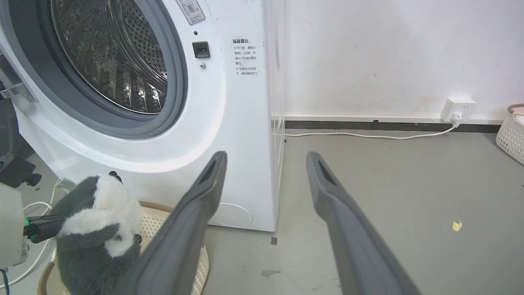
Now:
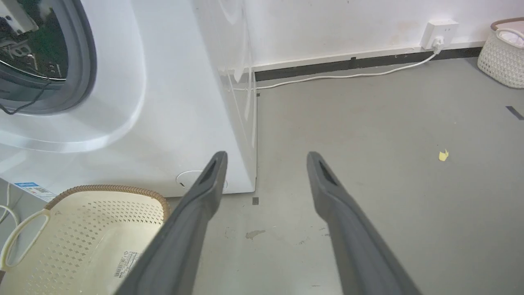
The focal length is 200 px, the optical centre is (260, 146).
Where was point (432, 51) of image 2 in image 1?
[451, 124]
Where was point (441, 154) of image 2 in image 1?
[455, 224]
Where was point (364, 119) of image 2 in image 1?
[383, 179]
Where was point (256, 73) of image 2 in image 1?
[286, 122]
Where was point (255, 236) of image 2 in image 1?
[270, 275]
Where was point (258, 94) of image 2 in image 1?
[285, 140]
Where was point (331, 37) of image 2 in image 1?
[357, 101]
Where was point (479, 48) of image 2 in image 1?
[498, 126]
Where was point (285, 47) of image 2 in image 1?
[315, 104]
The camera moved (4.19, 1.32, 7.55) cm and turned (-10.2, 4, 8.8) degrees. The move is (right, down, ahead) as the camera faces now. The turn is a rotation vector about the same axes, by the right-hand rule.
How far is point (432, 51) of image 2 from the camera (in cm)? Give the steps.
In image 1: (451, 124)
Lens distortion: too large to triangulate
Depth ≈ 73.1 cm
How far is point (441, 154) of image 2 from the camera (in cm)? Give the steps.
In image 1: (455, 224)
Lens distortion: too large to triangulate
Depth ≈ 52.1 cm
